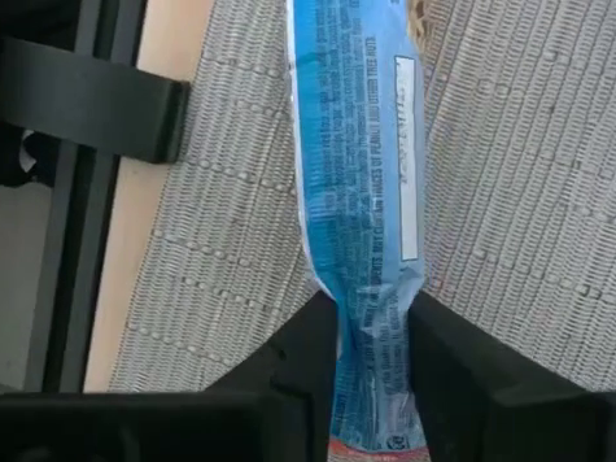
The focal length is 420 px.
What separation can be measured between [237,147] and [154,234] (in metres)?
0.04

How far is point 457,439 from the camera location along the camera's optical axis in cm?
6.8

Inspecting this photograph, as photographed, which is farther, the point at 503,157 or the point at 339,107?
the point at 503,157

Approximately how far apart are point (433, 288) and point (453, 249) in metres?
0.01

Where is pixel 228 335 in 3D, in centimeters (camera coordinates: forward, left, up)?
(14.0, 2.6, -3.4)

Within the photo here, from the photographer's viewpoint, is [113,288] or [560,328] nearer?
[560,328]

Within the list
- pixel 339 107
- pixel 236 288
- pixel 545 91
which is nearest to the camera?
pixel 339 107

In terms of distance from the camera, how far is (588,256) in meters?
0.12

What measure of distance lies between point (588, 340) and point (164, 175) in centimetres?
13.9

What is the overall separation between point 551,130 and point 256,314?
10.4 cm

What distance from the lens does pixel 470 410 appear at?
0.208 ft

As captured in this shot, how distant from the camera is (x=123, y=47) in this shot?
13.9 centimetres

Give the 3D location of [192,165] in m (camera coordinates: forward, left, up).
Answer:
(0.138, 0.037, 0.021)

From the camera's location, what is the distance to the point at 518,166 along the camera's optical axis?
0.389 ft

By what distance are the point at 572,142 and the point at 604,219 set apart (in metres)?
0.02

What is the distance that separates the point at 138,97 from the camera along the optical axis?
132 millimetres

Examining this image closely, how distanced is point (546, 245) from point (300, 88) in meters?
0.08

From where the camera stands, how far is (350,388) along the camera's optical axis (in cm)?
9.3

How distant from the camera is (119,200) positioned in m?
0.14

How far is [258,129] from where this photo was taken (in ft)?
0.43

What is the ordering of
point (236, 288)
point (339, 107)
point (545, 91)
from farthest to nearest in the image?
point (236, 288) → point (545, 91) → point (339, 107)

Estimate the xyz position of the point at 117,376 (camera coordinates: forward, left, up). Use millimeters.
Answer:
(150, 67, -51)

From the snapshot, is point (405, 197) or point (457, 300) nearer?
point (405, 197)
